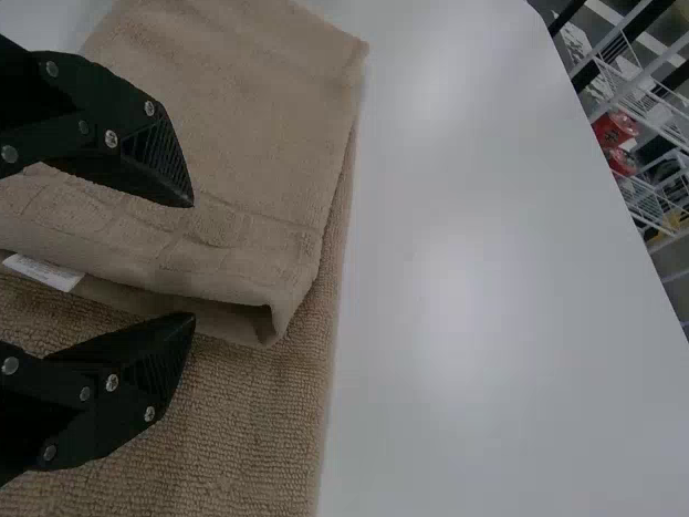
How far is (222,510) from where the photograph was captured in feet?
0.562

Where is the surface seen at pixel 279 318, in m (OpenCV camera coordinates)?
(-0.032, 0.029, 0.212)

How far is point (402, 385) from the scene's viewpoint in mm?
252

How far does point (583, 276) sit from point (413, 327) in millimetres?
207

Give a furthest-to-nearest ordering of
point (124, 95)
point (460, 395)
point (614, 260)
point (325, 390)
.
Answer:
point (614, 260)
point (460, 395)
point (325, 390)
point (124, 95)

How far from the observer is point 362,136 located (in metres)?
0.358

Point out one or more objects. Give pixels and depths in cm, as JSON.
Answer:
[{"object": "white tag", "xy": [43, 273], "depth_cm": 18.7}]

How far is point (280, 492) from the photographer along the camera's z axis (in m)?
0.179

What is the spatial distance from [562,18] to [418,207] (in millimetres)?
1668

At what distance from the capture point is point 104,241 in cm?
20.5

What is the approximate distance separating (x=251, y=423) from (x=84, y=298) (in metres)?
0.093

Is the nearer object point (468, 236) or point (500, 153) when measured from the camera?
point (468, 236)

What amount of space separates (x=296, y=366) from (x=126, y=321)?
0.081 m

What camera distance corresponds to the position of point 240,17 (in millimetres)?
346

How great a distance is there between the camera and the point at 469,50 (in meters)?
0.538

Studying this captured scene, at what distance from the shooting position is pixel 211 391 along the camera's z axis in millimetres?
193

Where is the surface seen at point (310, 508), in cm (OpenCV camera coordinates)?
(-1.4, 10.4, 18.0)

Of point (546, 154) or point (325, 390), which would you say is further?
point (546, 154)
